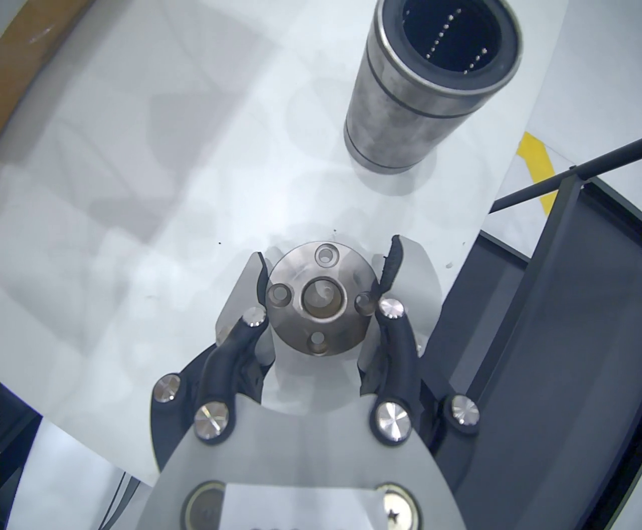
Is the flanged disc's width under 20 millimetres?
No.
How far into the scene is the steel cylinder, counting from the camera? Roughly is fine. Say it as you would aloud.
Seventy-two millimetres.
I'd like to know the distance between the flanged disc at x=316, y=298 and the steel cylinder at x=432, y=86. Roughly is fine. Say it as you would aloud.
Ninety-one millimetres.
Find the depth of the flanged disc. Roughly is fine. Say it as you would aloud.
One hundred twelve millimetres.
